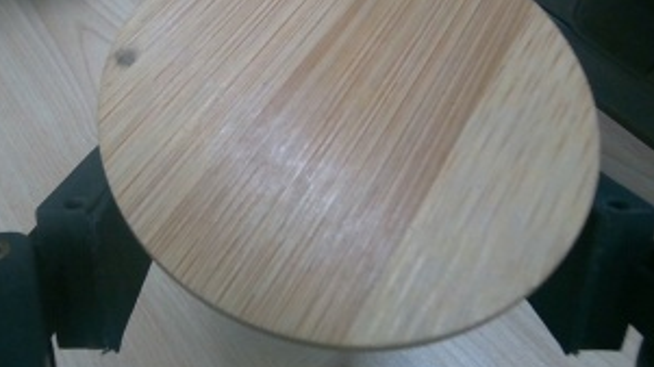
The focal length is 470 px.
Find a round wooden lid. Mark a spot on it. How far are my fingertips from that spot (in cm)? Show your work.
Where the fingertips would meet: pixel (316, 153), depth: about 11.2 cm
Round wooden lid: pixel (348, 120), depth: about 5.2 cm
Forward = object depth - fingertip depth = 5.2 - 11.2 = -6.0 cm
Right of the fingertips: about -0.1 cm
Down from the fingertips: about -0.8 cm
Distance = sqrt(forward^2 + right^2 + down^2) = sqrt((-6.0)^2 + (-0.1)^2 + (-0.8)^2) = 6.1 cm
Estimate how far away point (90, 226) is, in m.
0.062
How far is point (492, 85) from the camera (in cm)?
5.4
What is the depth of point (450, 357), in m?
0.142
